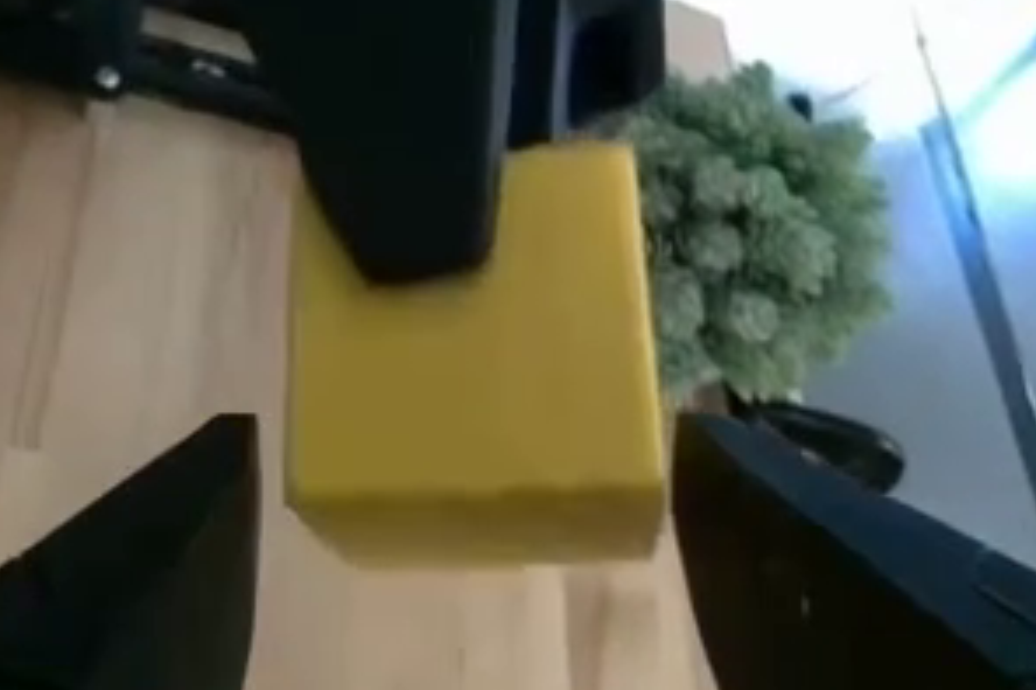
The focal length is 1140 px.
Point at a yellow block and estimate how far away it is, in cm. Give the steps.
Location: (474, 450)
Opposite edges: (293, 369), (649, 348)
Apparent span = √((649 - 293)² + (369 - 348)²) = 357 px
True span ≈ 3.2 cm
Depth = focal length · true span / apparent span = 1140 · 3.2 / 357 = 10.2 cm
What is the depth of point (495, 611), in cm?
43.8
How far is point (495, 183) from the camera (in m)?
0.103
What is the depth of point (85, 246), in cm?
45.4
